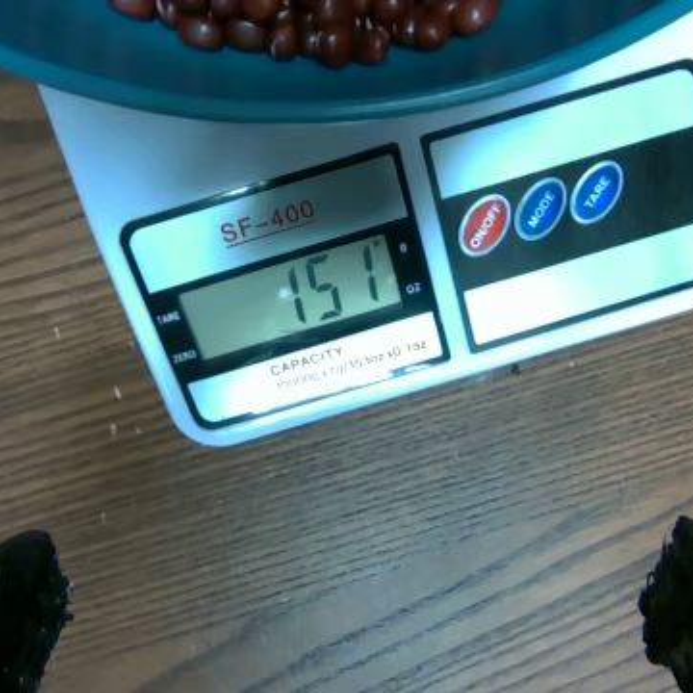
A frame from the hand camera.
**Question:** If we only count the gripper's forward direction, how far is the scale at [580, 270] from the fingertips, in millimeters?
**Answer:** About 82 millimeters.

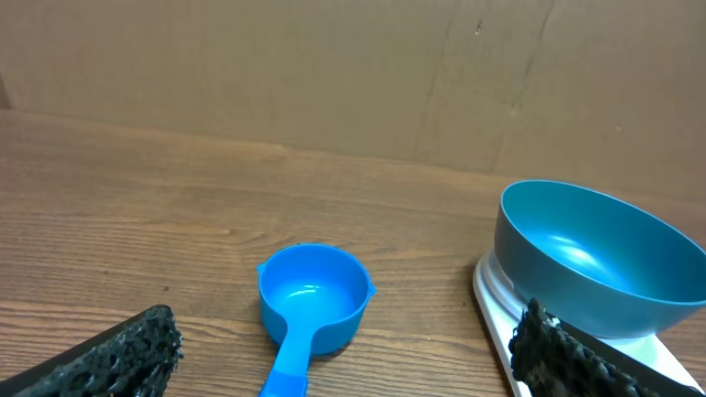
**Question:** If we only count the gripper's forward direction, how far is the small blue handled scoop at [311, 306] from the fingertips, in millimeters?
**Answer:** About 164 millimeters.

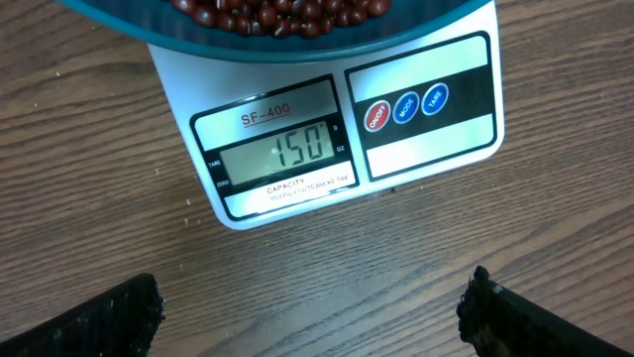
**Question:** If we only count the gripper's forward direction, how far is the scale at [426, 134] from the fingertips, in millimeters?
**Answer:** About 82 millimeters.

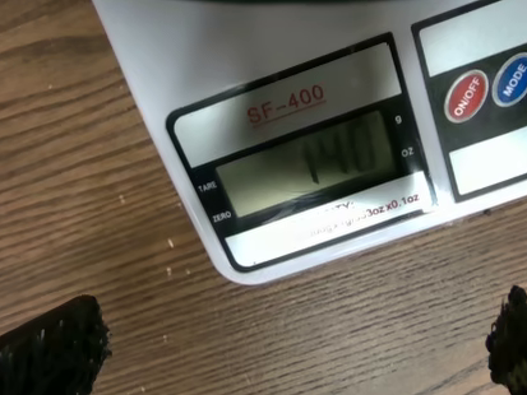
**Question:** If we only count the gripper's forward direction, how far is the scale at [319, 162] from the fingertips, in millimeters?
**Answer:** About 42 millimeters.

